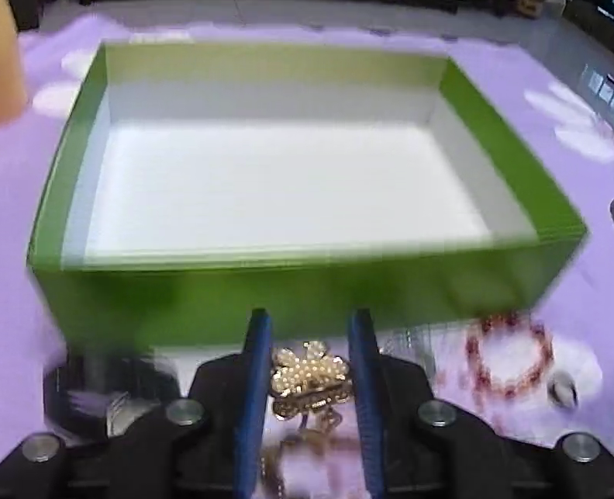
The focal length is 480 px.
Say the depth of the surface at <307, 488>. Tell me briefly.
From where the picture was taken, the surface at <307, 488> is about 196 mm away.
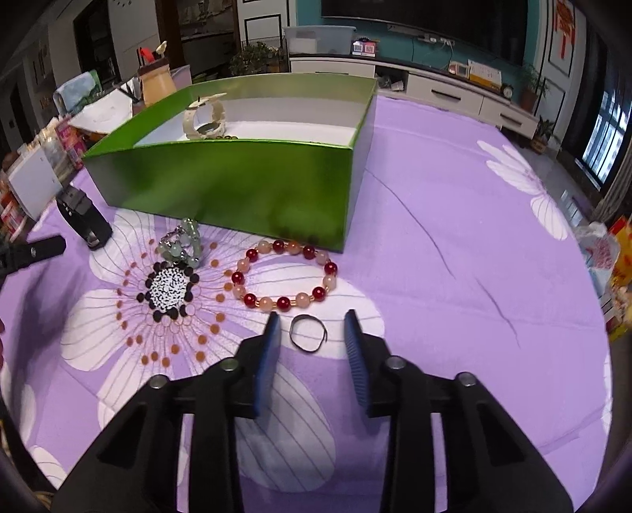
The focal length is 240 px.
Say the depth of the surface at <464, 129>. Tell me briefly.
From where the picture was taken, the surface at <464, 129> is about 315 mm away.
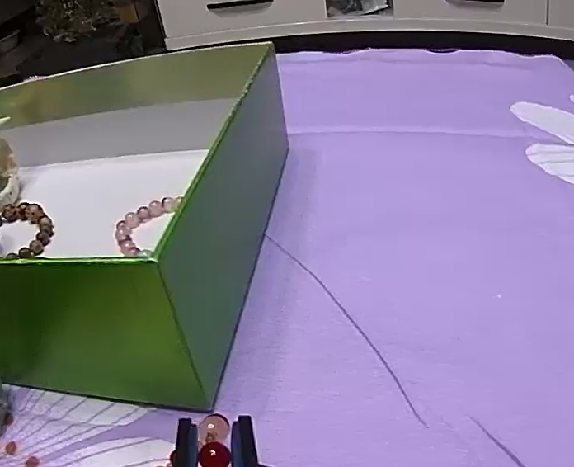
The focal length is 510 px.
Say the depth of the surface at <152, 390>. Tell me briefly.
From where the picture was taken, the surface at <152, 390> is about 175 mm away.
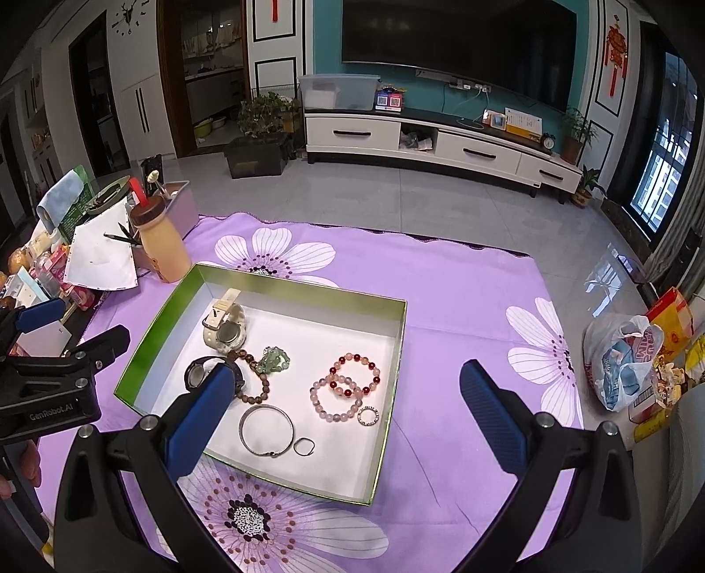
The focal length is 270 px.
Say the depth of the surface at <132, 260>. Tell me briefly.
From where the picture was taken, the surface at <132, 260> is about 364 mm away.
